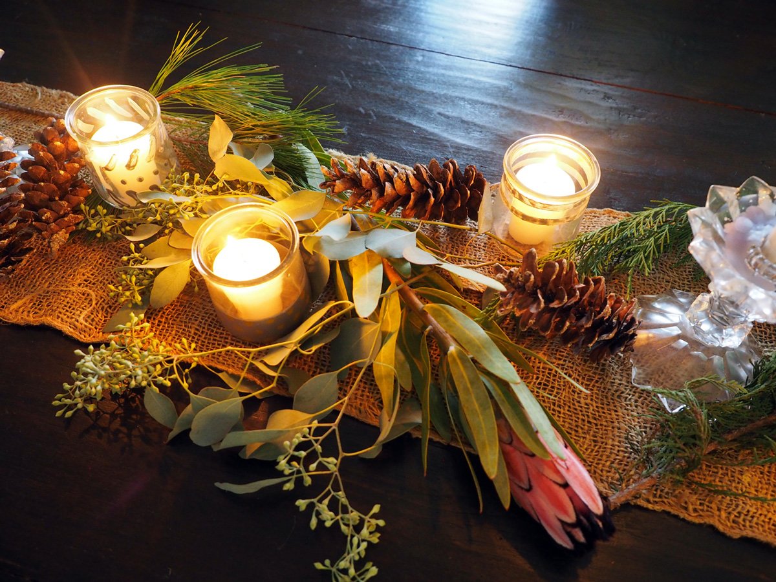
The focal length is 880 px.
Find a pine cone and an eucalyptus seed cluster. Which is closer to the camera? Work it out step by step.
Pine cone: pixel (410, 189), depth ≈ 57.1 cm
Eucalyptus seed cluster: pixel (119, 368), depth ≈ 50.6 cm
Comparison: 50.6 < 57.1
Answer: eucalyptus seed cluster
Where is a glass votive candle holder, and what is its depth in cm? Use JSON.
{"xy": [253, 271], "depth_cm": 52.4}
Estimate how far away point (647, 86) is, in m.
0.718
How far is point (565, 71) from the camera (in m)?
0.730
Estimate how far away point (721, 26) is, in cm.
75.7
